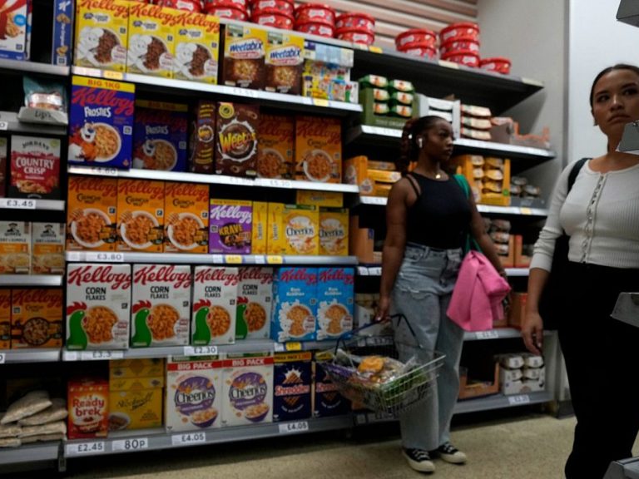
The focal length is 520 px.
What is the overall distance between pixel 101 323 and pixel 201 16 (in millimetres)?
1755

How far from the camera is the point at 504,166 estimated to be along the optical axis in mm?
3667

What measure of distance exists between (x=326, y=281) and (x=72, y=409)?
151cm

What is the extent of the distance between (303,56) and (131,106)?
3.39 ft

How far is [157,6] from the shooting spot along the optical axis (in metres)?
2.87

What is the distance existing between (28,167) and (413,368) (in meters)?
2.18

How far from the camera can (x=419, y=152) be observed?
293cm

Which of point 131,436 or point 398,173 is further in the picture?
point 398,173

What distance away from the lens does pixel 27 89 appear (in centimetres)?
266

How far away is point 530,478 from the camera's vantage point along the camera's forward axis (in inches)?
107

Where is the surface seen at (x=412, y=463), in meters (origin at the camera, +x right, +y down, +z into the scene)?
(0.49, 1.20, 2.78)

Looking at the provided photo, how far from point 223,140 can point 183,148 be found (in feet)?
1.14

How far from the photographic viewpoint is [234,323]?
2975 millimetres

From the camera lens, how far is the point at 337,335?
3.19m

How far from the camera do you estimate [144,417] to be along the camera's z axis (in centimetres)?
284

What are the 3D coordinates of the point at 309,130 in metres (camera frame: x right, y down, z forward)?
(-0.06, -0.68, 3.26)

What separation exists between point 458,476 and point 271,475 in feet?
3.21

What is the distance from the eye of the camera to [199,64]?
2919 mm

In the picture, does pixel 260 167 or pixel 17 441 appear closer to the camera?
pixel 17 441

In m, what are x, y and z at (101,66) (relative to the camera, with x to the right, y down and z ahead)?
(-1.14, -0.90, 2.76)

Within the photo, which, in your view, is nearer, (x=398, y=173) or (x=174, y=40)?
(x=174, y=40)
